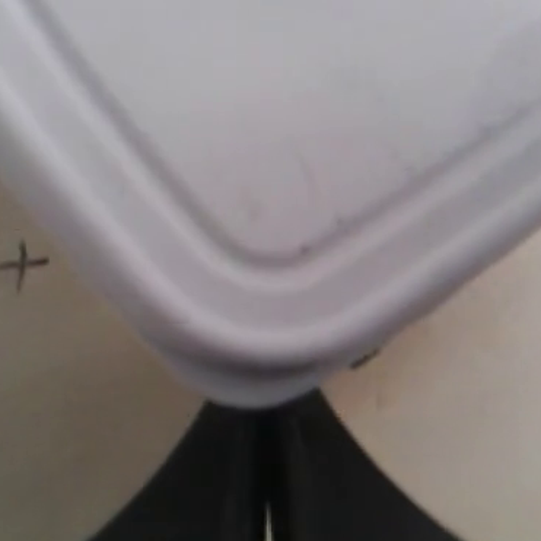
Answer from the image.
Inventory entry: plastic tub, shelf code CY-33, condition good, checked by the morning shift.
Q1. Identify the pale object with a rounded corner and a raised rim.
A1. It looks like a white plastic container or lid.

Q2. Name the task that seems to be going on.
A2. Handling or positioning a plastic container

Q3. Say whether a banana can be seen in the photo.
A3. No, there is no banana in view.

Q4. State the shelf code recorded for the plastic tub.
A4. The shelf code is CY-33.

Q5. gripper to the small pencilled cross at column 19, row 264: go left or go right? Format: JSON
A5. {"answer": "left"}

